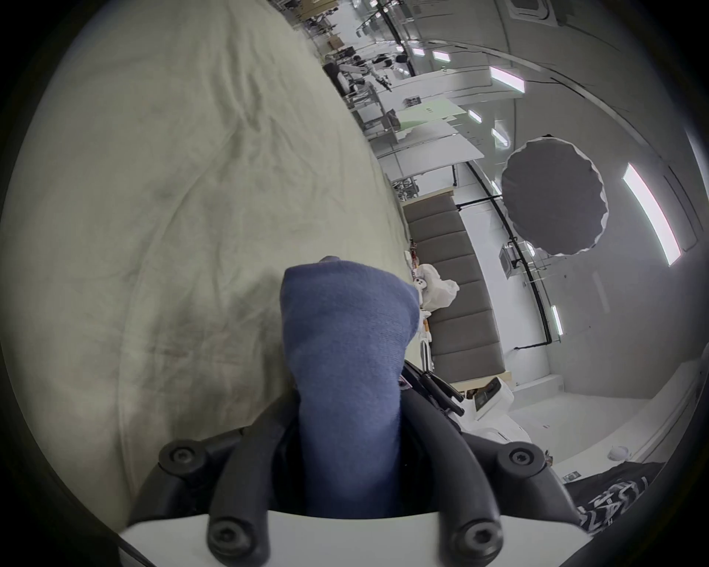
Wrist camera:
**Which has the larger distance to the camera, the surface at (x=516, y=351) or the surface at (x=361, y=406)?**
surface at (x=516, y=351)

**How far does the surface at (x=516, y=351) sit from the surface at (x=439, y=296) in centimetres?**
592.5

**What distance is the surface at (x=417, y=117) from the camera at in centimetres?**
292.6

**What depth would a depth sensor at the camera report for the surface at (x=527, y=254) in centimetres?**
492.9

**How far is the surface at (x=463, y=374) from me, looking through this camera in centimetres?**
83.2

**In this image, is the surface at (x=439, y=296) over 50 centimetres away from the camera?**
yep

